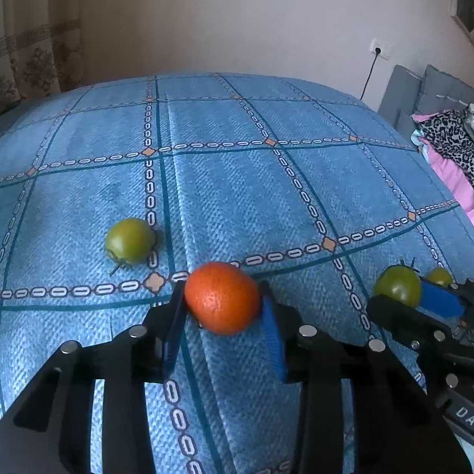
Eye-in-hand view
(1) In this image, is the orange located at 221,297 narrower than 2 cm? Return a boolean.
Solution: false
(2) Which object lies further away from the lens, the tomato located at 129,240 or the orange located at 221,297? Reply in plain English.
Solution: From the camera's viewpoint, the farther of the tomato located at 129,240 and the orange located at 221,297 is the tomato.
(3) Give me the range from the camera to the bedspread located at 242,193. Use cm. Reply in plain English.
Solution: In camera coordinates, the bedspread located at 242,193 has a depth of 18.6 cm.
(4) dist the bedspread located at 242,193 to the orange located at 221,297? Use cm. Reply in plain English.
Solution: The distance of the bedspread located at 242,193 from the orange located at 221,297 is about 10.7 cm.
